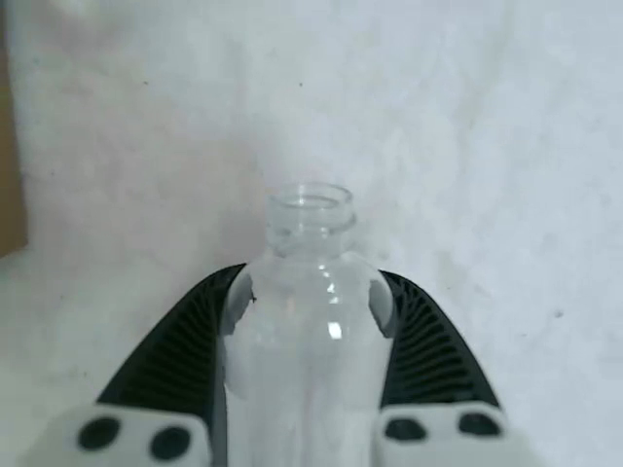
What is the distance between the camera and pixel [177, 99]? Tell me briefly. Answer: Pixel [177, 99] has a depth from the camera of 0.136 m.
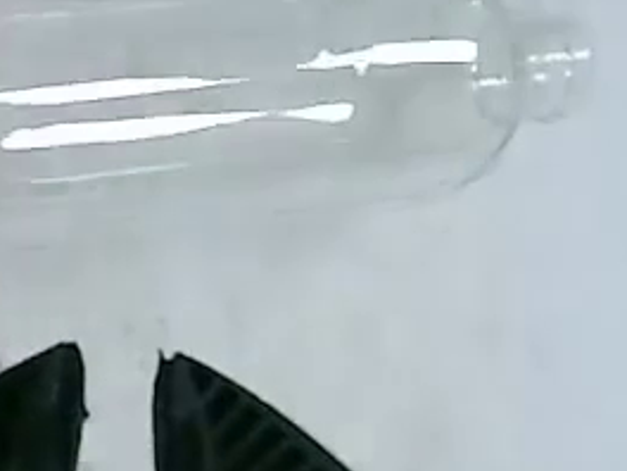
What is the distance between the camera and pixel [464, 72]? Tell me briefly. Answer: Pixel [464, 72] has a depth from the camera of 0.252 m.
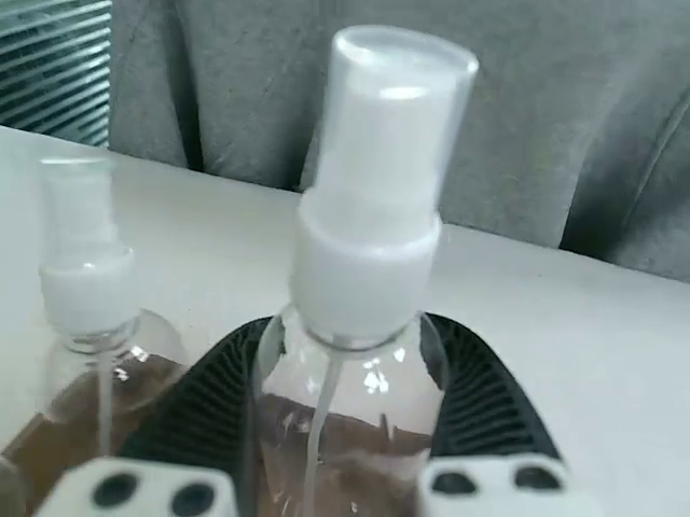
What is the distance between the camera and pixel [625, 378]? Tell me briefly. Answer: Pixel [625, 378] has a depth from the camera of 0.301 m.
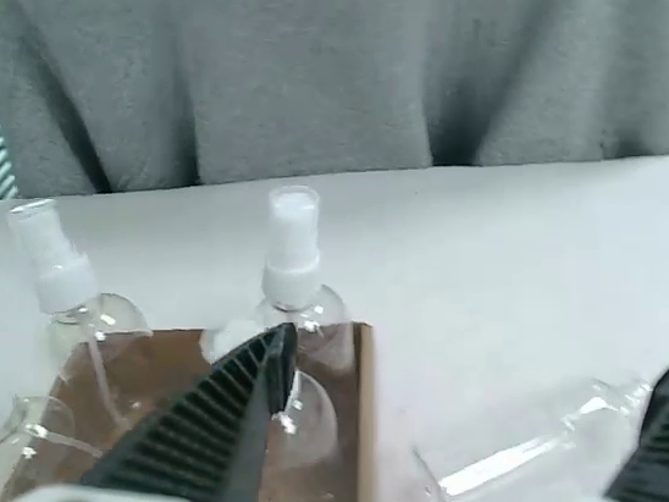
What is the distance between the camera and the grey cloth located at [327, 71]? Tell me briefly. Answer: The grey cloth located at [327, 71] has a depth from the camera of 0.432 m.
